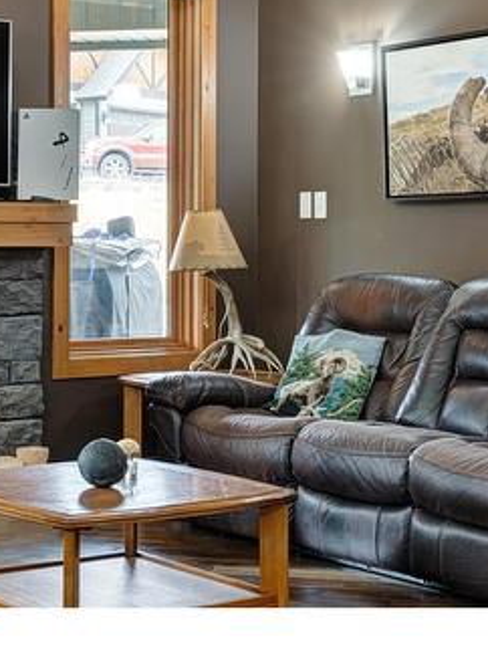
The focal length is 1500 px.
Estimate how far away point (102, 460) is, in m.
4.367
